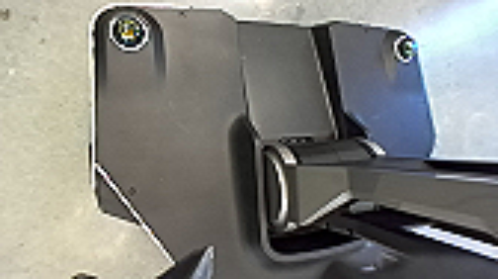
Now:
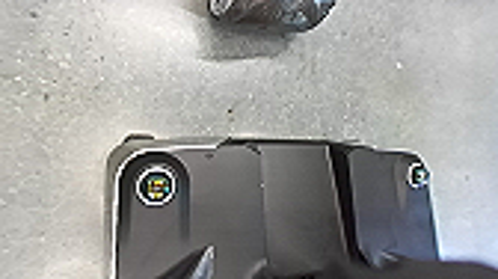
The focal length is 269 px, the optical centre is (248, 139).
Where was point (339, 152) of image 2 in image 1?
[321, 27]
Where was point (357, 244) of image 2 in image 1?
[342, 108]
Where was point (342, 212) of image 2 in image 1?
[327, 85]
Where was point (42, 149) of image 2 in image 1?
[37, 55]
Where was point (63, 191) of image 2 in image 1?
[60, 97]
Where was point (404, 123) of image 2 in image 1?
hidden
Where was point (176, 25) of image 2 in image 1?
out of view
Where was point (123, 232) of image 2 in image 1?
[100, 74]
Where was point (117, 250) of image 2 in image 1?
[95, 90]
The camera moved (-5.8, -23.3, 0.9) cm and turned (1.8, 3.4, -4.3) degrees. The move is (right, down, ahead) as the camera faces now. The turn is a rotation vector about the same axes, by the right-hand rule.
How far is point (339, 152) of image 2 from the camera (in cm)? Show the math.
In image 1: (321, 27)
Lens distortion: small
With the camera's turn undone = (321, 27) rotated by (-1.8, -3.4, 4.3) degrees = (311, 43)
Disparity in y = 43 − 152 = -109 px
Pixels from centre = 43 − 139 = -96 px
Depth = (focal length × move down − pixels from centre × move ahead) ÷ disparity = (269 × (-23.3) − (-96) × 0.9) ÷ (-109) = (-6267.7 − (-86.4)) ÷ (-109) = -6181.3 ÷ (-109) = 56.7 cm
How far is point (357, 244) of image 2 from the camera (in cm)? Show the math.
In image 1: (342, 108)
Lens distortion: small
With the camera's turn undone = (342, 108) rotated by (-1.8, -3.4, 4.3) degrees = (326, 123)
Disparity in y = 123 − 244 = -121 px
Pixels from centre = 123 − 139 = -16 px
Depth = (focal length × move down − pixels from centre × move ahead) ÷ disparity = (269 × (-23.3) − (-16) × 0.9) ÷ (-121) = (-6267.7 − (-14.4)) ÷ (-121) = -6253.3 ÷ (-121) = 51.7 cm
